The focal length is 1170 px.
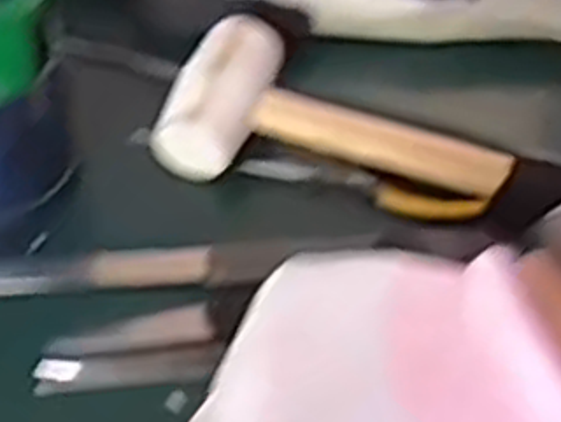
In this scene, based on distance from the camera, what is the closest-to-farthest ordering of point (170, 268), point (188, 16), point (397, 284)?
point (397, 284)
point (170, 268)
point (188, 16)

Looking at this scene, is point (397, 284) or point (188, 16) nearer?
point (397, 284)

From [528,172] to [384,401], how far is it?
0.32 m

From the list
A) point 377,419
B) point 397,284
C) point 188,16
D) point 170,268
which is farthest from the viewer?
point 188,16

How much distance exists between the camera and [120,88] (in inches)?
26.27

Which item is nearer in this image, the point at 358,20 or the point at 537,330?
the point at 537,330

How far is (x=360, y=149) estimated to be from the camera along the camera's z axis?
1.956ft

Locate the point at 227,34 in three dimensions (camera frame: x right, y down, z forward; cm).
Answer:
(-2.7, -9.0, 60.3)

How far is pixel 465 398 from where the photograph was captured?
0.31 meters

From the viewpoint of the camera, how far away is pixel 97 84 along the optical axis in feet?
2.20

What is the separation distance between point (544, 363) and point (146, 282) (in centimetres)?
28.5

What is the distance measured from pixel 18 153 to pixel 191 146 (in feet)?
0.29

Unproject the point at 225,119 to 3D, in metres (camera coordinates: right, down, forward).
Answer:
(-0.028, -0.046, 0.596)

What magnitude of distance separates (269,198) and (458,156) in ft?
0.32

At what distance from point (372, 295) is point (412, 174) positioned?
0.863ft

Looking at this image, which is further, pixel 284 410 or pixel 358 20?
pixel 358 20

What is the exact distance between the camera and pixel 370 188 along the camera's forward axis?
0.59m

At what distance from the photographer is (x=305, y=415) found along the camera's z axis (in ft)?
1.01

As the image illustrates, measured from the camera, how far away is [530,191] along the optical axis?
1.980ft

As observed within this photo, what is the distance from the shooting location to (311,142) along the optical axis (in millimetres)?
602

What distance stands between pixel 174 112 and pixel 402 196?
0.402ft

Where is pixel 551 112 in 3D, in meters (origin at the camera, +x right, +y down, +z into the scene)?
(0.152, -0.055, 0.671)

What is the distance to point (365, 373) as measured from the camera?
313 mm
